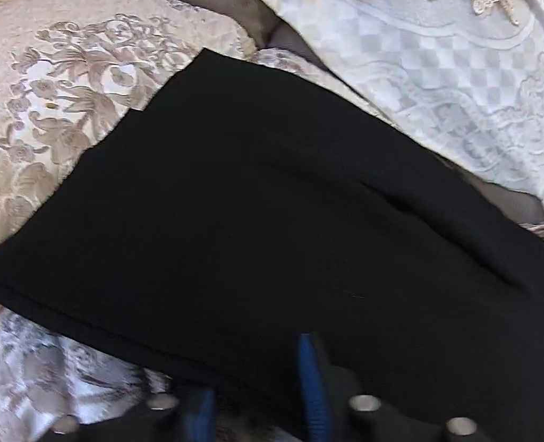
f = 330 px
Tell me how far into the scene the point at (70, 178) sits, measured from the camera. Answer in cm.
approx. 13.9 cm

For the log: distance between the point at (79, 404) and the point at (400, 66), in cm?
approx. 45.1 cm

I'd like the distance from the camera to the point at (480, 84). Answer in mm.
approx. 354 mm

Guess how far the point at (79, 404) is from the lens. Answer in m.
approx. 0.077 m

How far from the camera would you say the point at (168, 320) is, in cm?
approx. 10.8 cm

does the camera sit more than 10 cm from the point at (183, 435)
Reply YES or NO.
NO

